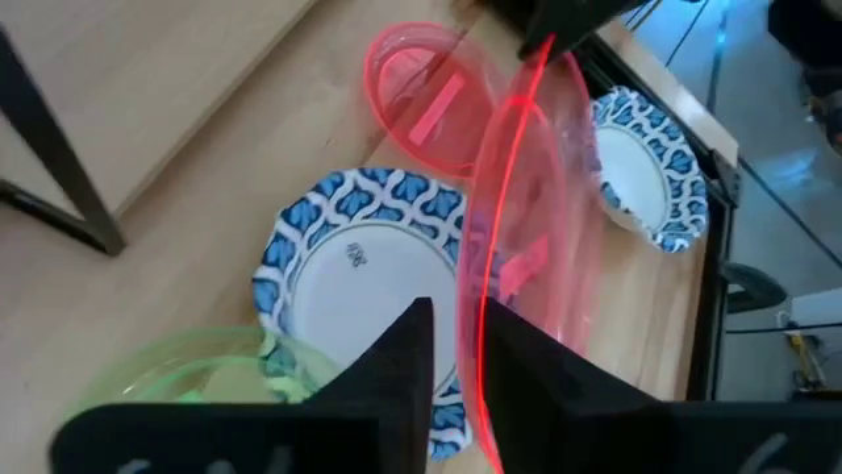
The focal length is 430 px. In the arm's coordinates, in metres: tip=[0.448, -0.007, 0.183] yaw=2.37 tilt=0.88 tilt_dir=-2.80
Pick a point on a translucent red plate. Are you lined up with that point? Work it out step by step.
Translucent red plate: pixel (533, 223)
Going straight down, the gripper lands at: (307, 368)
Error right in the picture ≈ 0.022 m
Error up in the picture ≈ 0.027 m
Picture right, in the arm's axes = (cos(yaw), sin(yaw)) = (cos(2.37), sin(2.37)) = (-0.717, 0.697)
Picture up, in the arm's axes = (-sin(yaw), cos(yaw)) = (-0.697, -0.717)
Move = error right · picture right + error up · picture up = 0.022 · (-0.717, 0.697) + 0.027 · (-0.697, -0.717) = (-0.035, -0.004) m
Target = tip + move = (0.448, -0.007) + (-0.035, -0.004) = (0.413, -0.011) m
Distance to move = √((-0.035)² + (-0.004)²) = 0.035 m
Lined up (within 0.02 m)? 0.035 ≥ 0.02, so no
